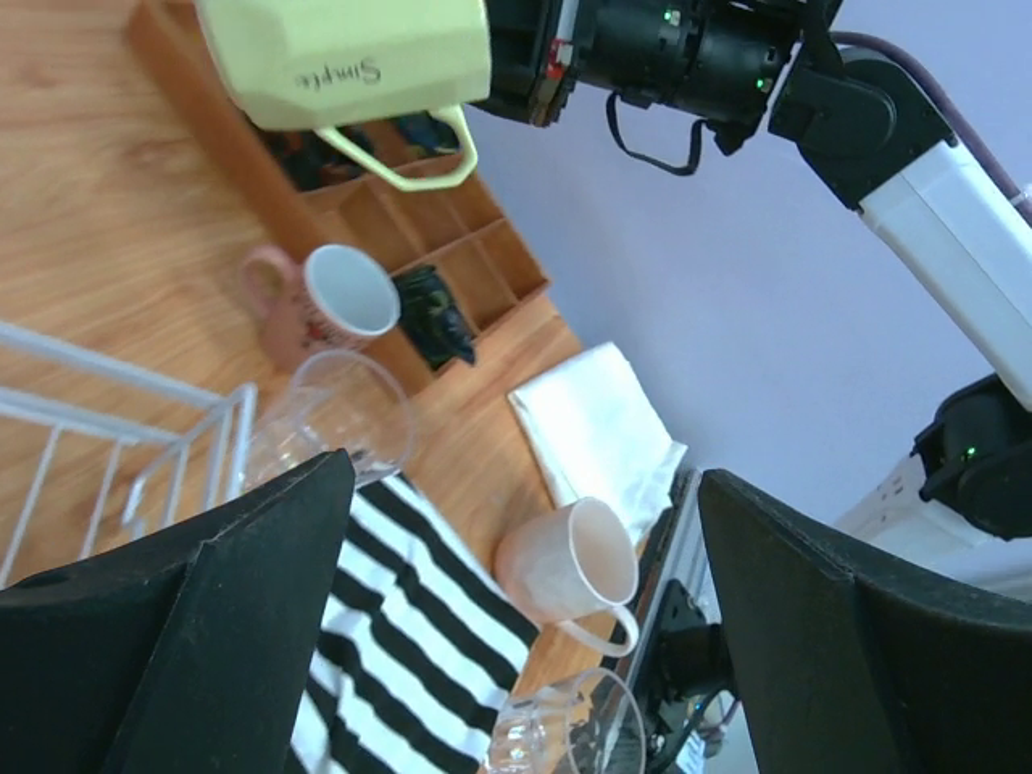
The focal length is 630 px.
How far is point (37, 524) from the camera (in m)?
0.312
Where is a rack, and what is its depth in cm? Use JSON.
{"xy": [457, 229], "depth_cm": 62.3}
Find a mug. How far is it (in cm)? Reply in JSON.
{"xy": [568, 565], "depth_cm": 47.1}
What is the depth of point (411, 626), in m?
0.436
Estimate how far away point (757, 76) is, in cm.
32.5
